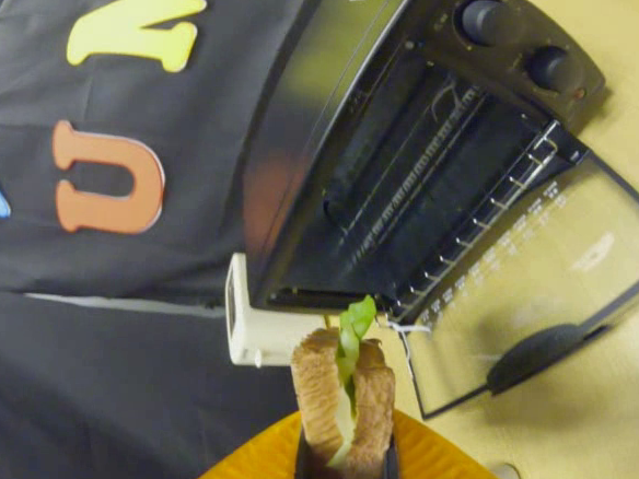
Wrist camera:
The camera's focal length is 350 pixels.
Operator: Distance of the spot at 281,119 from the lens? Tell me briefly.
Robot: Depth: 0.304 metres.
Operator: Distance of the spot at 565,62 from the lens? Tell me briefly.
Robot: Depth: 0.160 metres.
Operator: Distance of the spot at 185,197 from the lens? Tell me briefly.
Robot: Depth: 0.745 metres.
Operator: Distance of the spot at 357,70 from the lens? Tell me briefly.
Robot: Depth: 0.178 metres.
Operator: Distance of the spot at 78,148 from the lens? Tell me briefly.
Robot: Depth: 0.612 metres.
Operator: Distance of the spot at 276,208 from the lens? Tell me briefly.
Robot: Depth: 0.268 metres.
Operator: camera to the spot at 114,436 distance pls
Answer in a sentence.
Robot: That's 0.631 metres.
